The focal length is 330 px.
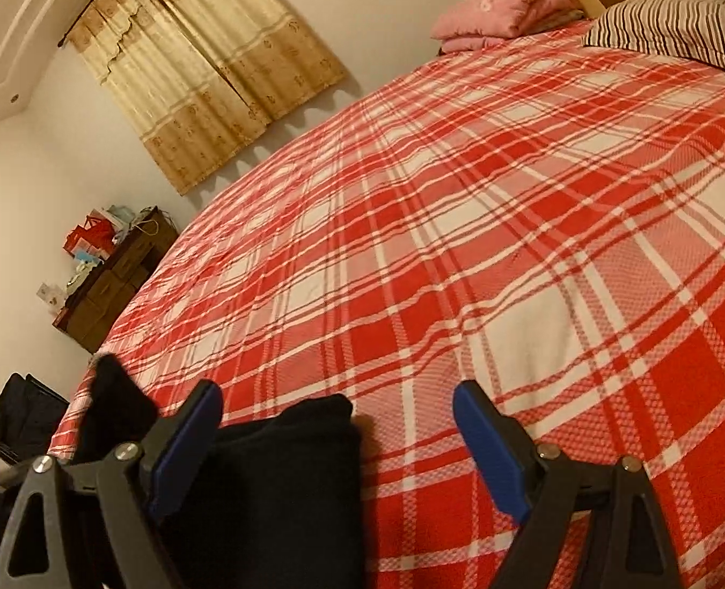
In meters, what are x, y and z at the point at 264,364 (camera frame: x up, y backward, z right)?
(-0.063, -0.284, -0.087)

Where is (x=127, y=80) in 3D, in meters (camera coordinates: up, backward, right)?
(1.641, -1.608, -1.726)

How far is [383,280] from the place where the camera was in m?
0.278

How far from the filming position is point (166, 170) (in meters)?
2.129

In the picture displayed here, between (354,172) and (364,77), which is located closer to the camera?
(354,172)

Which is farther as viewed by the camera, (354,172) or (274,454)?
(354,172)

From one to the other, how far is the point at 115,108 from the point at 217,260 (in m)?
2.496

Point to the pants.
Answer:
(280, 486)

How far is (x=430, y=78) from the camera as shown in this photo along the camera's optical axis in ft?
2.763

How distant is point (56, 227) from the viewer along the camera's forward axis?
1.799m

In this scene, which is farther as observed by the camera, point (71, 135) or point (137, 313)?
point (71, 135)

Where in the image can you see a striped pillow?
(678, 25)

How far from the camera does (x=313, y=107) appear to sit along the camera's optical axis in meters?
2.006

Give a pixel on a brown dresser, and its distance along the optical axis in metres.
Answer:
(114, 277), 1.773 metres

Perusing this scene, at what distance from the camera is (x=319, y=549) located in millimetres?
122

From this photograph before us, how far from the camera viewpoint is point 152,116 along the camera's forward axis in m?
1.837

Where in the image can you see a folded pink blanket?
(500,14)

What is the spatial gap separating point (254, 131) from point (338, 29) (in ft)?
3.044

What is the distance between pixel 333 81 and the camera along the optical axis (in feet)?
6.061

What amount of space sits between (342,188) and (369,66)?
74.93 inches

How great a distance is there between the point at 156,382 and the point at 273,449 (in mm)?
334
